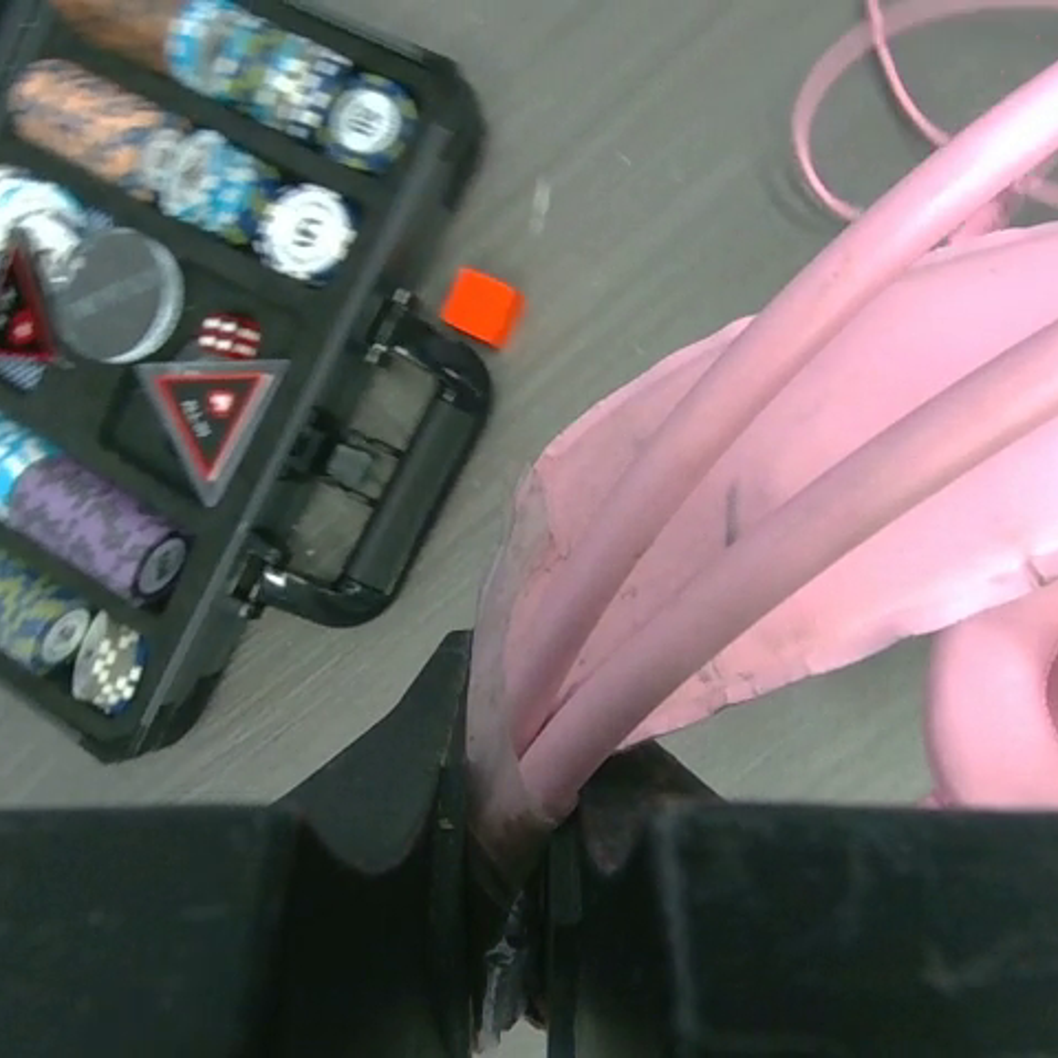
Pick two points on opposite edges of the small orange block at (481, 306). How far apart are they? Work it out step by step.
Real size ≈ 3.1 cm
Opposite edges: (451, 291), (514, 323)
Apparent size = √((514 − 451)² + (323 − 291)²) = 71 px
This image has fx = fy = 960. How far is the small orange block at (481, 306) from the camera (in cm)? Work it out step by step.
Distance = focal length × real size / apparent size = 960 × 3.1 / 71 = 41.9 cm
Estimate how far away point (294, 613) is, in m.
0.416
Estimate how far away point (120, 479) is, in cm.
41.5
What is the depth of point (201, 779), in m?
0.461
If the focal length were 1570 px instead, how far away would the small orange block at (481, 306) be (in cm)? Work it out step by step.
Distance = focal length × real size / apparent size = 1570 × 3.1 / 71 = 68.5 cm
